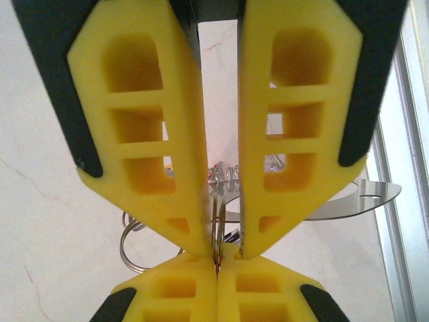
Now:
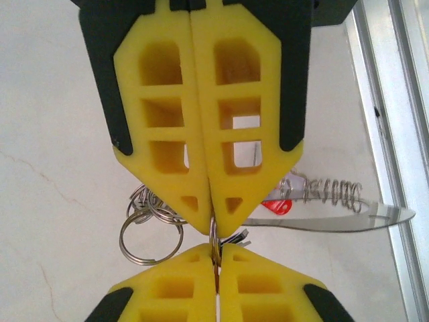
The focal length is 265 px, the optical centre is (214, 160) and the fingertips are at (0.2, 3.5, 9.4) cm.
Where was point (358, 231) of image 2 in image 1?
[347, 216]
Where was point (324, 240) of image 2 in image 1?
[315, 227]
